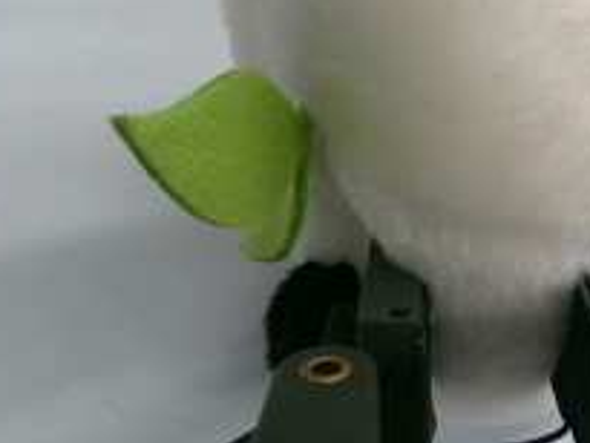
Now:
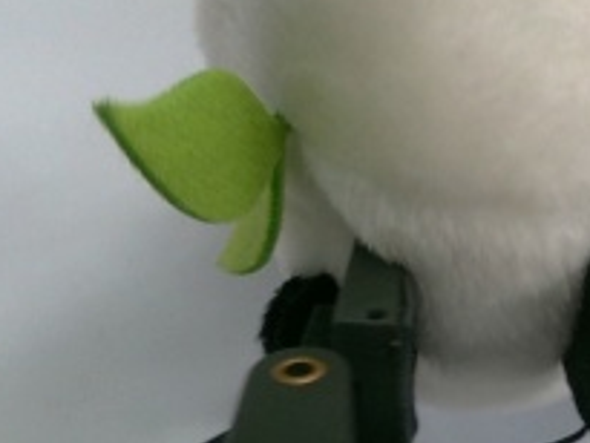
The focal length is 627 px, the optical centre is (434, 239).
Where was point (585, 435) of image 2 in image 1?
[565, 435]
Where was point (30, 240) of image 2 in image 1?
[50, 168]
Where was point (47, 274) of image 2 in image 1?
[66, 208]
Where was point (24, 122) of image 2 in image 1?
[50, 37]
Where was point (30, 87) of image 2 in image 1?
[58, 0]
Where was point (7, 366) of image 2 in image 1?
[20, 301]
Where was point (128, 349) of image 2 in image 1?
[144, 298]
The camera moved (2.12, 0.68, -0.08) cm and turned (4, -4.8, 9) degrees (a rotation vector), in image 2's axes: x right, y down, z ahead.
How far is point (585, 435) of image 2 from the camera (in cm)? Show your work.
Match in image 1: (565, 435)
Lens distortion: small
Without the rotation = (565, 435) rotated by (-4, 4.8, -9) degrees = (659, 461)
Disparity in x = 659 - 585 = 74 px
Pixels from centre = 659 - 434 = 225 px
Depth = (focal length * move right - pixels from centre * move ahead) / disparity = (627 * 2.12 - 225 * (-0.08)) / 74 = (1329.24 - (-18)) / 74 = 1347.24 / 74 = 18.2 cm
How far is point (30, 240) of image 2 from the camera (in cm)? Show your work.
Match in image 1: (50, 168)
Lens distortion: small
Without the rotation = (50, 168) rotated by (-4, 4.8, -9) degrees = (117, 268)
Disparity in x = 117 - 30 = 87 px
Pixels from centre = 117 - 434 = -317 px
Depth = (focal length * move right - pixels from centre * move ahead) / disparity = (627 * 2.12 - (-317) * (-0.08)) / 87 = (1329.24 - 25.36) / 87 = 1303.88 / 87 = 15.0 cm
